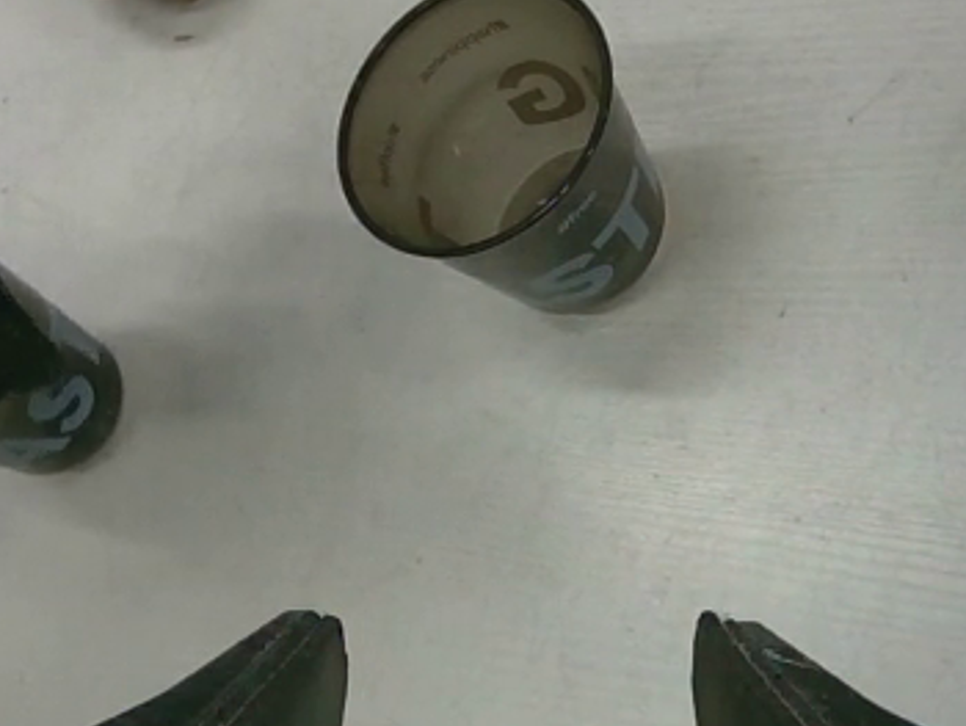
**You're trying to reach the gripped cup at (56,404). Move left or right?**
Left, judging by the image.

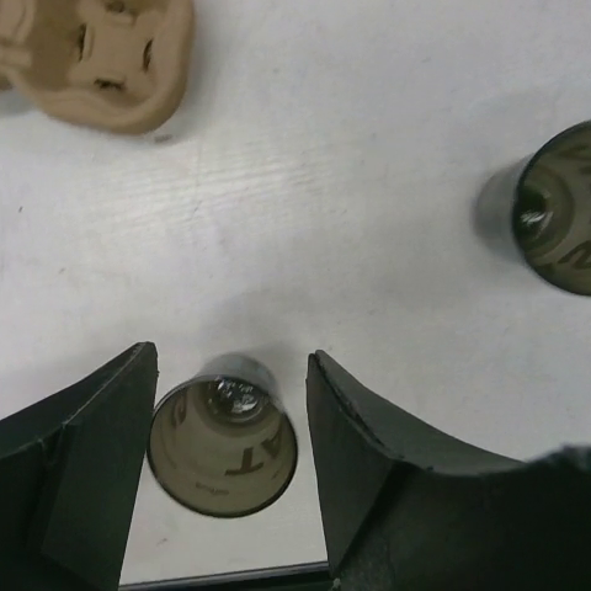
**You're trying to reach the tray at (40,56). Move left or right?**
Left, judging by the image.

